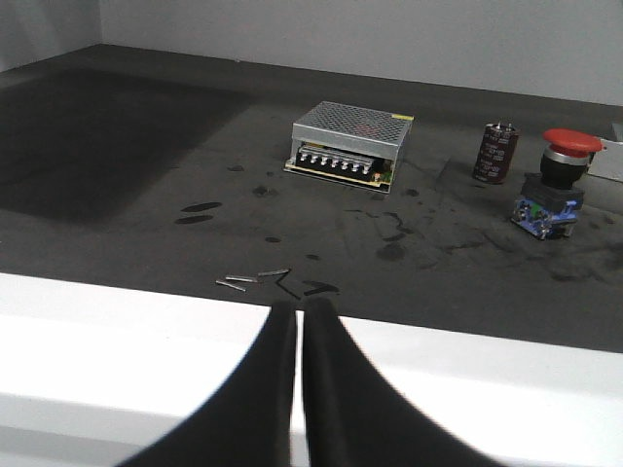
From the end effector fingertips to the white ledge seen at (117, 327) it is 122 millimetres.
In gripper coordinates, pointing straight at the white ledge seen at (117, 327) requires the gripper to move down.
